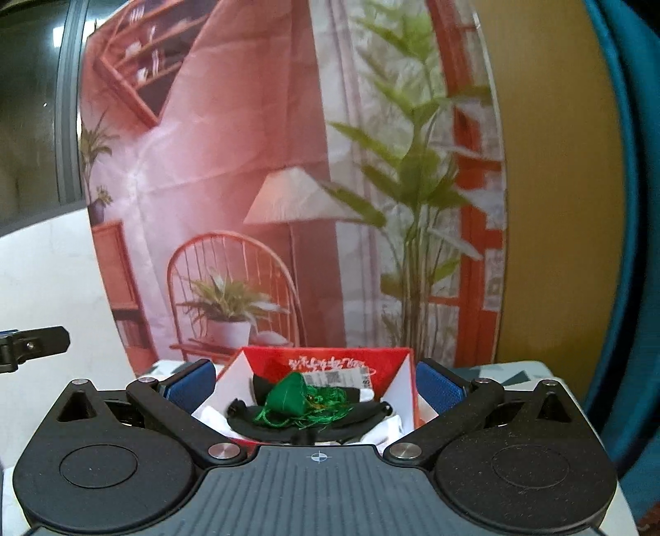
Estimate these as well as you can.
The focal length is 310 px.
relative depth point (397, 307) wrt point (496, 159): 19 centimeters
camera-to-red box near (330, 359) distance: 55 centimeters
point (463, 144) distance to camera: 60 centimeters
